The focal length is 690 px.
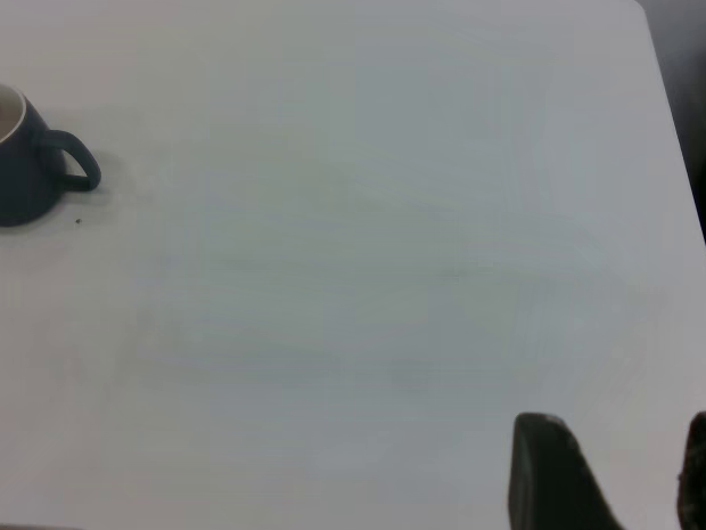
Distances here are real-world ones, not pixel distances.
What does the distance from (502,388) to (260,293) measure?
0.20 m

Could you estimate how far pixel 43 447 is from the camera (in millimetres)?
471

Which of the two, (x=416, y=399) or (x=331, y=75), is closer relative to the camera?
(x=416, y=399)

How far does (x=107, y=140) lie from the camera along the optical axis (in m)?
0.62

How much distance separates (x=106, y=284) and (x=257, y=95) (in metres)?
0.23

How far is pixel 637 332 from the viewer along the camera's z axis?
522mm

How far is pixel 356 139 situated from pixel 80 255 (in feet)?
0.84

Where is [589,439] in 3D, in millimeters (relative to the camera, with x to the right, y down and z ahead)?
(161, 119, 477)

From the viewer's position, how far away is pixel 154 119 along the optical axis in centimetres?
63.6

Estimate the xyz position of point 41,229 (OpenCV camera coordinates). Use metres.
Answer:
(-0.254, -0.029, 0.569)

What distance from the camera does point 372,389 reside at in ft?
1.62

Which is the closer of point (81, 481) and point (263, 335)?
point (81, 481)

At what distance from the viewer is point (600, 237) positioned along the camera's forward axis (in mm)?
569

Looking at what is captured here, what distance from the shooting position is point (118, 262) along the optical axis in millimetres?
552

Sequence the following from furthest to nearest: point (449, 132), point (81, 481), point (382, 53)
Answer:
point (382, 53) → point (449, 132) → point (81, 481)

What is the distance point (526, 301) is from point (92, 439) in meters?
0.33

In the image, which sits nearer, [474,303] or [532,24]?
[474,303]

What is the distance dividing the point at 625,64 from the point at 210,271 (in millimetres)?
446

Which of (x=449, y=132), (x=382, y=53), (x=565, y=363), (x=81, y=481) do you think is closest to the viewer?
(x=81, y=481)

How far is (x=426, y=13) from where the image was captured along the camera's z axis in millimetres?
721

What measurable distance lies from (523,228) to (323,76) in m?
0.24

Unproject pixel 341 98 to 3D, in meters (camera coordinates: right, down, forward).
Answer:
(-0.011, -0.156, 0.653)

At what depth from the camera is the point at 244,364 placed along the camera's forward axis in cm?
50.5
